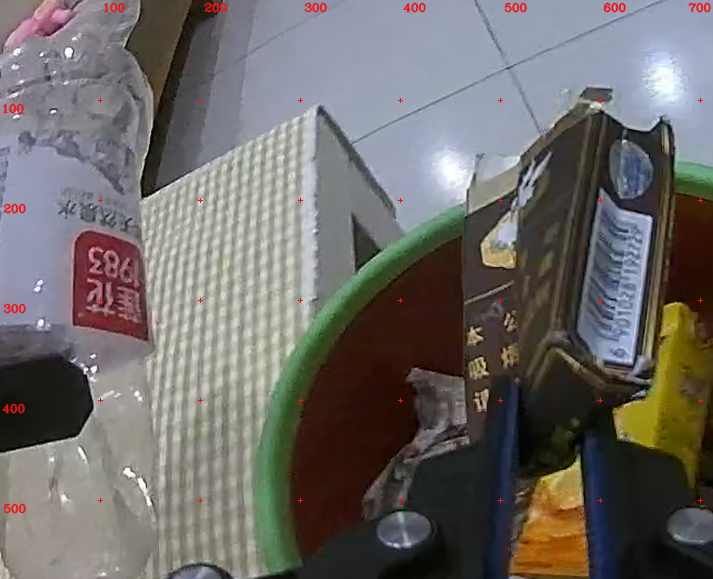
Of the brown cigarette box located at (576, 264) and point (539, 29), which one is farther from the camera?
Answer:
point (539, 29)
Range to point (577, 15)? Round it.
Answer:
roughly 44 in
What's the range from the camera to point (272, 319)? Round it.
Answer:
roughly 15 in
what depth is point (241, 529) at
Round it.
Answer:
roughly 12 in
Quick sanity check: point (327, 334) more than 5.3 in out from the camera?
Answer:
yep
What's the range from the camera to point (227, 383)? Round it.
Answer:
roughly 14 in
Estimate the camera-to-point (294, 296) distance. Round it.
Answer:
roughly 15 in
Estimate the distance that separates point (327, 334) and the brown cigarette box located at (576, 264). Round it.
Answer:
roughly 8 in
